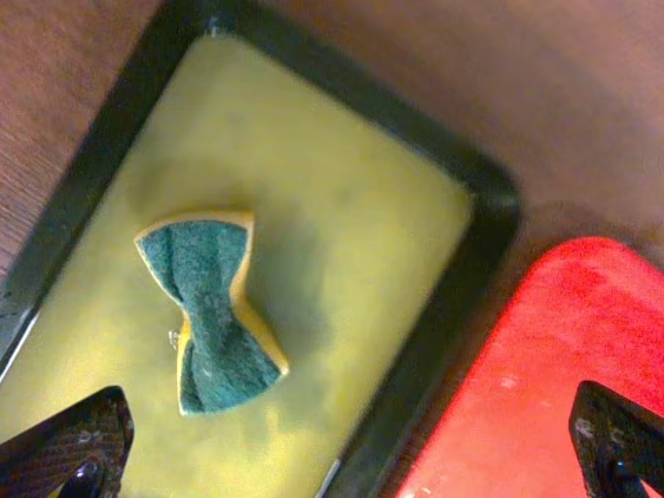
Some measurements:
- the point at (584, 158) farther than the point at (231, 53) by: 4.5cm
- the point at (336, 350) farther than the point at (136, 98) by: 4.4cm
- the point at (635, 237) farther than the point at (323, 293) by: 3.8cm
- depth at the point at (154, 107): 22.0cm
